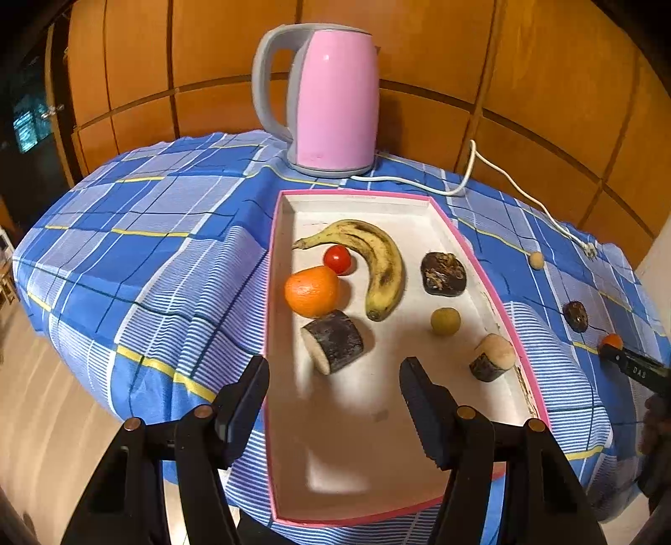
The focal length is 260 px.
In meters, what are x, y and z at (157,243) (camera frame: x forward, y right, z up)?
(0.254, -0.211, 0.059)

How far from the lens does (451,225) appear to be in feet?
0.840

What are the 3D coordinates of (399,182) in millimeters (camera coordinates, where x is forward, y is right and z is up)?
(368, 104, 171)

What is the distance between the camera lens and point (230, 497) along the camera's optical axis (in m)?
0.109

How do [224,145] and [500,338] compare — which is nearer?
[500,338]

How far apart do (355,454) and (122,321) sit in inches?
8.68

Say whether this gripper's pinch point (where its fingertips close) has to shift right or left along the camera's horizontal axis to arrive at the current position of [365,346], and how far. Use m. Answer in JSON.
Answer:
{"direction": "right", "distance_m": 0.024}

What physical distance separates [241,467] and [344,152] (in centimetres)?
38.2

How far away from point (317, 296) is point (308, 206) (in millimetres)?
155

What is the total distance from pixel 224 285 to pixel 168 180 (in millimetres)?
335

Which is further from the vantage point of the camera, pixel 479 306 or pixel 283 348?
pixel 479 306

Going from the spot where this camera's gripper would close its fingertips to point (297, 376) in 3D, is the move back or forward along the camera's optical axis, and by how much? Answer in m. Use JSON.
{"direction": "forward", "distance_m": 0.037}

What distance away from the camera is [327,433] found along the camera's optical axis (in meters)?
0.143

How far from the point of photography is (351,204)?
0.291 meters

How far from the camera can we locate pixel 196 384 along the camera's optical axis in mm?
134

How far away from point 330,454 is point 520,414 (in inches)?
5.86

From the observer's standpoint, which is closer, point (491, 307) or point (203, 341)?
point (203, 341)

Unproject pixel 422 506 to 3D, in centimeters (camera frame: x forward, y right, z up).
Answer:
(9.4, 4.6, -11.2)

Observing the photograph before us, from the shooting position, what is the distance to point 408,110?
0.408 m

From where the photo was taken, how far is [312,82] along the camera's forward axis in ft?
0.842

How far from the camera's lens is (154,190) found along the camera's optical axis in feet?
1.128

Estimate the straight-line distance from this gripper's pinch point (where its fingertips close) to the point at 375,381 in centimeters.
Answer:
5.5

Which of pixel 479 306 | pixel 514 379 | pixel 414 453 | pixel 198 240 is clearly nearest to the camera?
pixel 414 453

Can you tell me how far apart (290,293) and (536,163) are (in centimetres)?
59.1

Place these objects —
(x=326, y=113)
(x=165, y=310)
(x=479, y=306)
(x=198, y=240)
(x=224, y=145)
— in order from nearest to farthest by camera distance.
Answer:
(x=165, y=310) → (x=479, y=306) → (x=198, y=240) → (x=326, y=113) → (x=224, y=145)

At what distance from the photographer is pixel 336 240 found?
9.85 inches

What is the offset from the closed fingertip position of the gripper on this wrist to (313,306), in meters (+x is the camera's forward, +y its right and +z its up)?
(0.047, -0.013, 0.025)
